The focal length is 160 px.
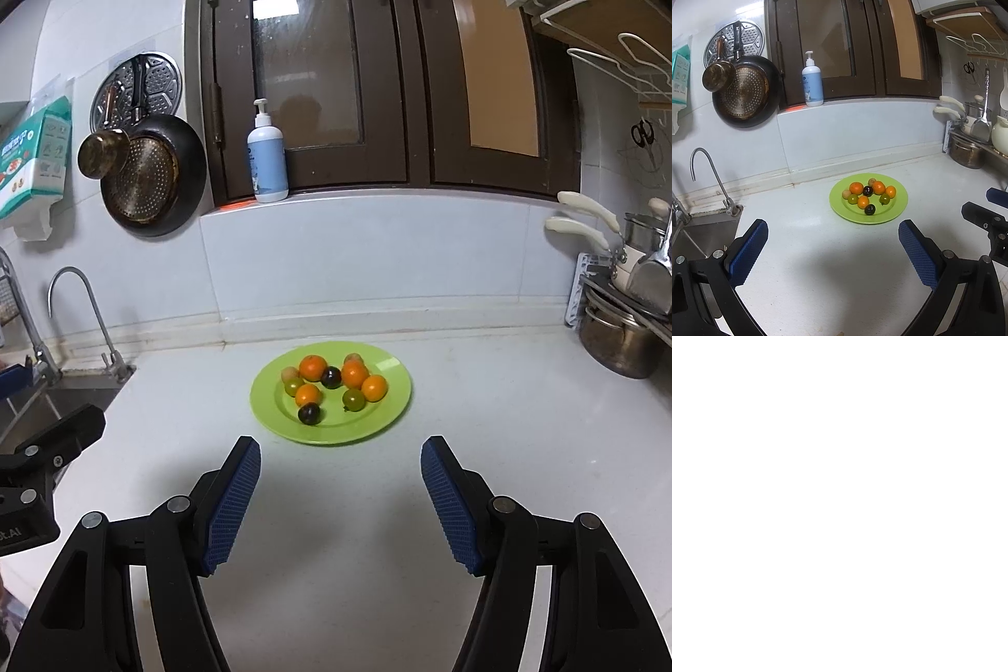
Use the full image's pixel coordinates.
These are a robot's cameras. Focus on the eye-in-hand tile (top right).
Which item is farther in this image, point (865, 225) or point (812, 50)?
point (812, 50)

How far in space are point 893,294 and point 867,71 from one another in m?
0.659

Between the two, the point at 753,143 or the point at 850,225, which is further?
the point at 753,143

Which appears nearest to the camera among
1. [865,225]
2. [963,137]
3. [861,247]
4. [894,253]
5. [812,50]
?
[894,253]

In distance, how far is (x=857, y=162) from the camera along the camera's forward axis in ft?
1.886

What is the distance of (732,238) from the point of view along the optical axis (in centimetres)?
33.3

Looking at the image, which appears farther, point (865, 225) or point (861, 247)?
point (865, 225)

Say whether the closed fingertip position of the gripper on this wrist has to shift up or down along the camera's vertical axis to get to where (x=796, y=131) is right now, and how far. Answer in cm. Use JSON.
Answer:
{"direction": "up", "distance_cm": 15.8}

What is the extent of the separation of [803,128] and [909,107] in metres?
0.406

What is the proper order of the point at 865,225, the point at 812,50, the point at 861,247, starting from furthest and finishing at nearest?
the point at 812,50
the point at 865,225
the point at 861,247

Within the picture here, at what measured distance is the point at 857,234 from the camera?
1.101 ft

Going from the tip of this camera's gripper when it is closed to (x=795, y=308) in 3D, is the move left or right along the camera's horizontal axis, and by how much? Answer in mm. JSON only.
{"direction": "left", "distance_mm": 67}

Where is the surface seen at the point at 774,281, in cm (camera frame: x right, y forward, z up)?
(-12.6, 23.2, -22.1)

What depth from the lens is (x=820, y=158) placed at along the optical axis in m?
0.543

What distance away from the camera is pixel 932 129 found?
2.046ft

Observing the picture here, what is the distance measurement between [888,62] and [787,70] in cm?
38.2

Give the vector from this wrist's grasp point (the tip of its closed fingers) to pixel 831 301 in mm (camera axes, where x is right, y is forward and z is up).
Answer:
(-6, 71, -186)

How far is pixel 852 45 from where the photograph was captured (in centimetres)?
45.3

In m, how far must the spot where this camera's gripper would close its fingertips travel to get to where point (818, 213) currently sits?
0.292

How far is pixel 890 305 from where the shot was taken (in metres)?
0.182

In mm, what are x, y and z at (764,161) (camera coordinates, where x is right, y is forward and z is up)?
(-253, 490, 23)

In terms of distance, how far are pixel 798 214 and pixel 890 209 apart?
0.245 meters

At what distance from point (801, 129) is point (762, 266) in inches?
15.75

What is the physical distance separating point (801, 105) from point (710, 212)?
0.515m

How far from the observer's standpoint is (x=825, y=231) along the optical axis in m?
0.351

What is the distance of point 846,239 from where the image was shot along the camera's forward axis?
1.065 ft

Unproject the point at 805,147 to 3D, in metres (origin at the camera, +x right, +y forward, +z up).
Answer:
(-0.112, 0.511, 0.069)
